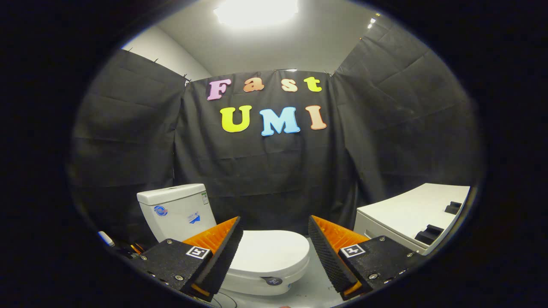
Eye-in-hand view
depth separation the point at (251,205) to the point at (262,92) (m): 0.3
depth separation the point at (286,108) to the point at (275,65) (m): 1.3
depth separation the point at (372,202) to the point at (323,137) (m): 0.5
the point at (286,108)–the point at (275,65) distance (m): 2.5
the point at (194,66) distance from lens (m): 2.2
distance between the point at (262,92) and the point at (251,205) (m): 1.4
